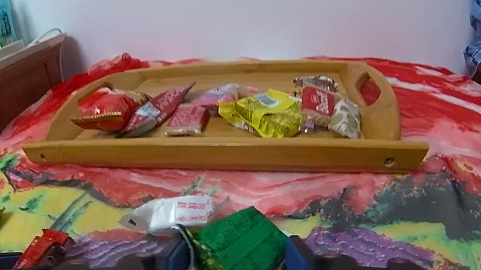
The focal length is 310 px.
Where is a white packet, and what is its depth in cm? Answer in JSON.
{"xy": [179, 212], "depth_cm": 16.5}
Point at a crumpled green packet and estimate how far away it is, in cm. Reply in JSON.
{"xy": [237, 249], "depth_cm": 13.9}
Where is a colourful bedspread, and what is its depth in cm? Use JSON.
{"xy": [448, 232], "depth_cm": 16.5}
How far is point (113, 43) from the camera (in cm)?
66.8
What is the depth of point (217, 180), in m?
0.24
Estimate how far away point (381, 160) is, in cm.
21.2
